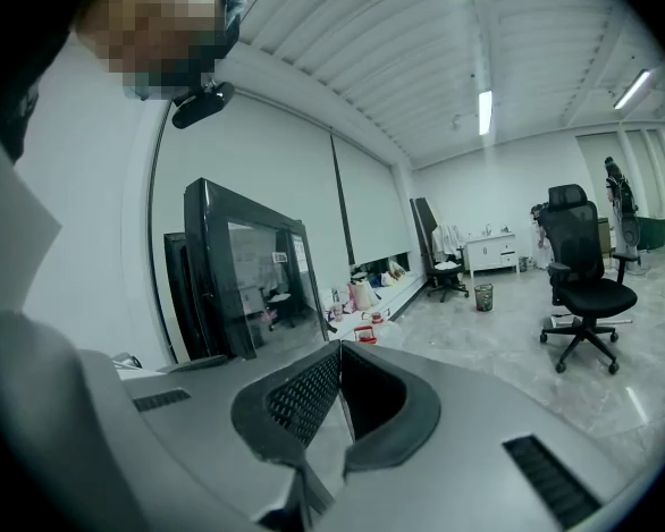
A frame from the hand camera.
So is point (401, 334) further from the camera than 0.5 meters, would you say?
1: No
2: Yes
2: Yes
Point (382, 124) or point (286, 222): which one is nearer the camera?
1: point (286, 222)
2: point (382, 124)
1: point (286, 222)
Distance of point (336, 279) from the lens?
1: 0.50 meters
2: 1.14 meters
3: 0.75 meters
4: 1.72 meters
4: 1.72 meters
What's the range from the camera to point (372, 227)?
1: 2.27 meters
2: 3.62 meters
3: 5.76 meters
1: 2.27 meters
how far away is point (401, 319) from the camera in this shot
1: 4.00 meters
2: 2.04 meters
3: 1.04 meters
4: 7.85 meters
2: 2.04 meters
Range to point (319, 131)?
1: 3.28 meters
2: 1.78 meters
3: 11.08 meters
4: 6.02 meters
2: 1.78 meters
